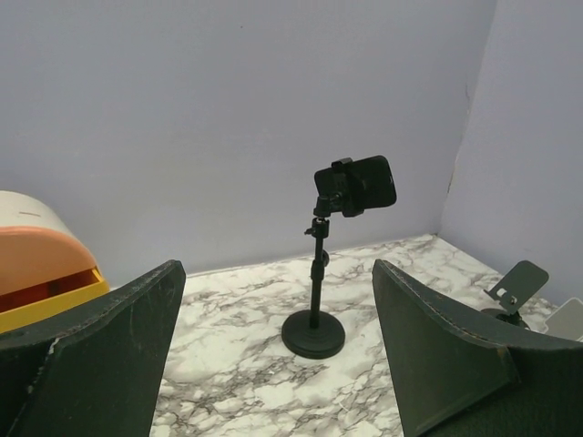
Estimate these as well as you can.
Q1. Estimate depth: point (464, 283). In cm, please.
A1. around 83 cm

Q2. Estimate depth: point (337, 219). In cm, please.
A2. around 91 cm

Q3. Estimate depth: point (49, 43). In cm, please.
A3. around 53 cm

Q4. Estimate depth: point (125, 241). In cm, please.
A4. around 70 cm

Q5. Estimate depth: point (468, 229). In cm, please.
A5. around 100 cm

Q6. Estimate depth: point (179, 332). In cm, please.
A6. around 62 cm

